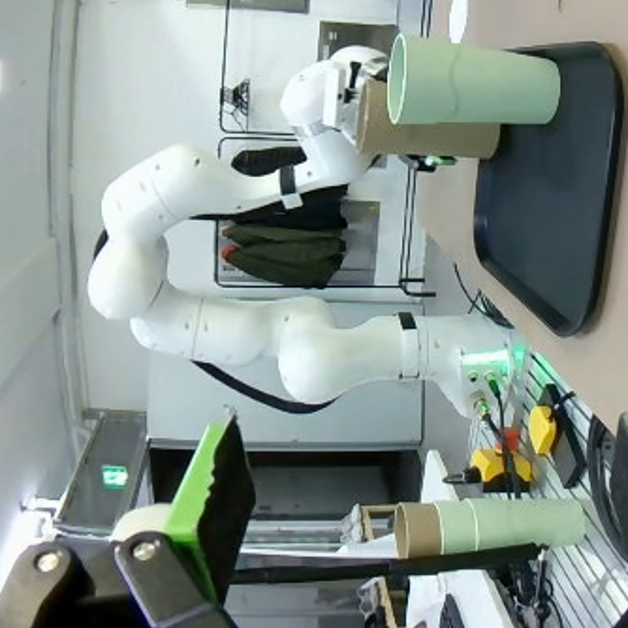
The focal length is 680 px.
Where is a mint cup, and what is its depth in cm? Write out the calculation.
Location: (440, 81)
Endpoints: (473, 47), (473, 121)
Apparent span = 121 - 47 = 74 px
True span ≈ 7.0 cm
Distance from the camera = focal length * true span / apparent span = 680 * 7.0 / 74 = 64.3 cm
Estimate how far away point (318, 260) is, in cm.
439.2
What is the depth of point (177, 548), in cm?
9.4
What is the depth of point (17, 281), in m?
3.037
